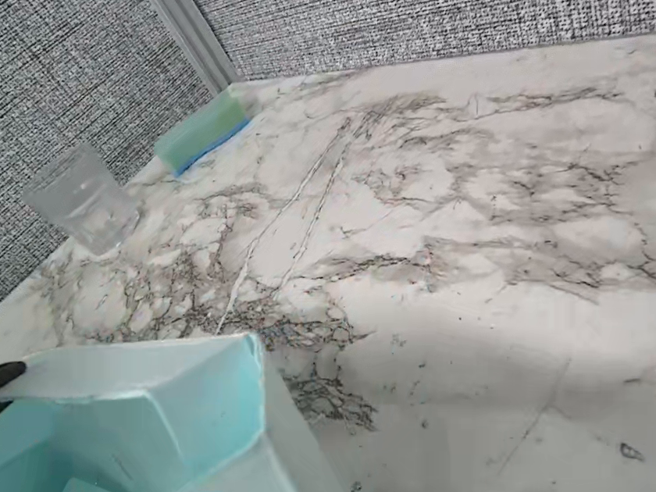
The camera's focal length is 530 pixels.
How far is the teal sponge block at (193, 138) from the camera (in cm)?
59.9
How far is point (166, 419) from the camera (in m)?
0.149
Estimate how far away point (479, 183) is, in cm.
34.7
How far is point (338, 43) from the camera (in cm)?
64.1
